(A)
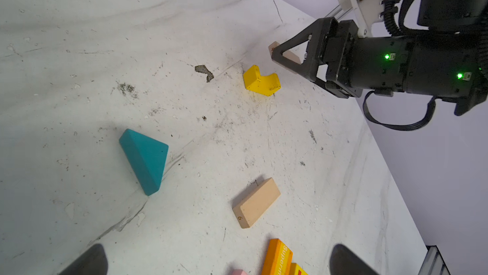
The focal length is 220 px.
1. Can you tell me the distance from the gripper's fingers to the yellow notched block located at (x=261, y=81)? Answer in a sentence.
The yellow notched block located at (x=261, y=81) lies roughly 31.9 cm from the fingertips.
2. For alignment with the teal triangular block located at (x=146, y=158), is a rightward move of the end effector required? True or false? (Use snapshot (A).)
false
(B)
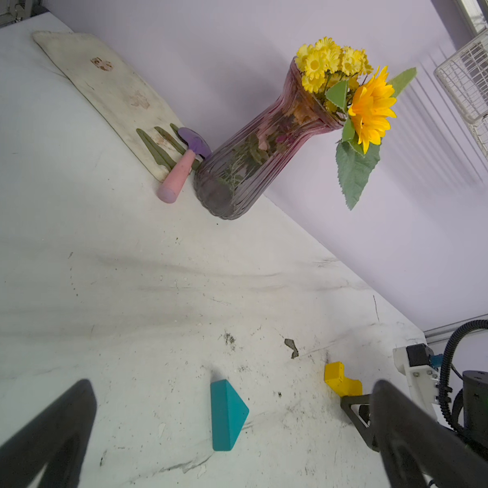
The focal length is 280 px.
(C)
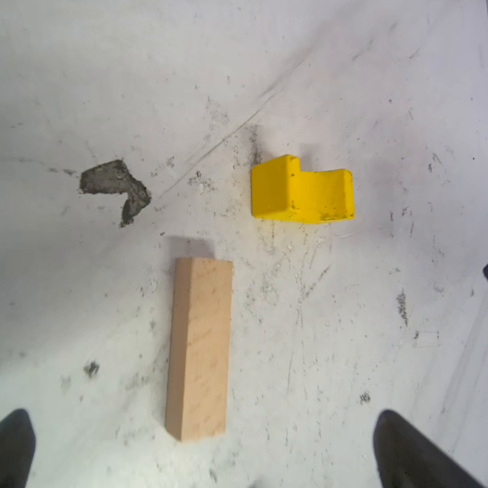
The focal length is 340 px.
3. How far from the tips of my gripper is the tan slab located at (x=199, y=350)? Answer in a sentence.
Measured from the fingertips, the tan slab located at (x=199, y=350) is 6.2 cm away.
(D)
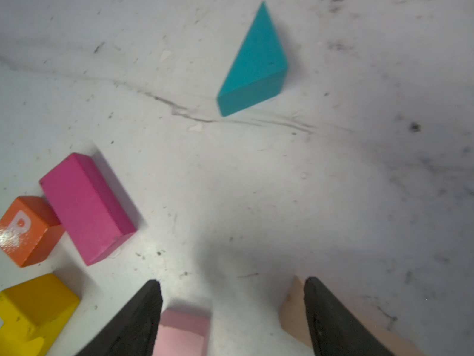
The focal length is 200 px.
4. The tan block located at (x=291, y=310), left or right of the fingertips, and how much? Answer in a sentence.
The left/right gap between the gripper fingers and the tan block located at (x=291, y=310) measures 3.4 cm right.
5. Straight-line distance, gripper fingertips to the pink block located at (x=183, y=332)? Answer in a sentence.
Measured from the fingertips, the pink block located at (x=183, y=332) is 4.1 cm away.
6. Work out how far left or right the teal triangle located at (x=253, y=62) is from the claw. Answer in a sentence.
The left/right gap between the gripper fingers and the teal triangle located at (x=253, y=62) measures 1.4 cm right.
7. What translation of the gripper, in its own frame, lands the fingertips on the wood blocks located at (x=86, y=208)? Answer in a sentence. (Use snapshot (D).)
The fingertips will meet the wood blocks located at (x=86, y=208) after a gripper-frame move of 8.5 cm left, 1.6 cm up and 3.9 cm forward.
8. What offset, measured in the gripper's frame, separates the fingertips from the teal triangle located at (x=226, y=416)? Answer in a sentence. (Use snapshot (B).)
The three-part move needed to put the fingertips on the teal triangle located at (x=226, y=416) is 0.7 cm left, 18.3 cm down and 11.1 cm forward.
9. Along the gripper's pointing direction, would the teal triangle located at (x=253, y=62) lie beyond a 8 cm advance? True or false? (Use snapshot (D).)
false
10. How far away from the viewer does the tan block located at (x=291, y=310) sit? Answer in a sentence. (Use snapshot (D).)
The camera is separated from the tan block located at (x=291, y=310) by 10.7 cm.
